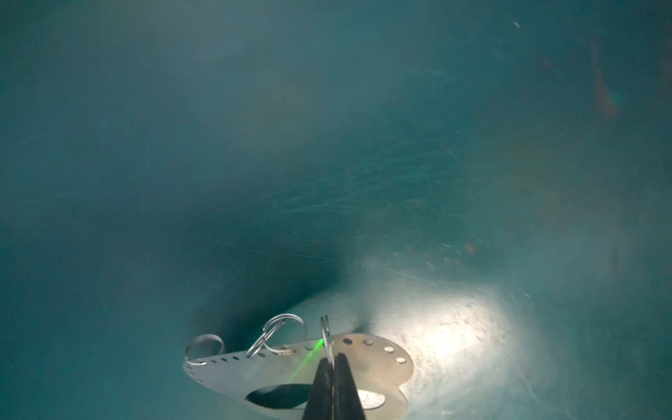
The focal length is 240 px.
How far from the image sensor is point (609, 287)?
6.62 inches

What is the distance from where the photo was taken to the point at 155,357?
17.6 cm

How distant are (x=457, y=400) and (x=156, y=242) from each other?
24.8 cm

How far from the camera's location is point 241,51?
0.566 feet

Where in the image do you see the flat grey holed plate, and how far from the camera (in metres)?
(247, 373), 0.165 metres

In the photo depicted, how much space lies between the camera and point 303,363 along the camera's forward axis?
6.30 inches

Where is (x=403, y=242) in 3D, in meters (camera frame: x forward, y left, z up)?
(0.171, -0.053, -0.007)

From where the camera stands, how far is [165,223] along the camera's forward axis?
17.5 cm

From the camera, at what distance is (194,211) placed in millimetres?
174

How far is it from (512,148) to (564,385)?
0.537 ft

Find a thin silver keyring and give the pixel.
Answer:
[326,333]

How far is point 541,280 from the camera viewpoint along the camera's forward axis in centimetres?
16.9

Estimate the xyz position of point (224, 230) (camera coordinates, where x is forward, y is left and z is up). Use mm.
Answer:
(174, 79, 2)

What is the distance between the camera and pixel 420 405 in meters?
0.172

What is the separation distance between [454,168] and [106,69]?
0.871ft

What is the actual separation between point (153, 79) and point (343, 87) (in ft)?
0.461
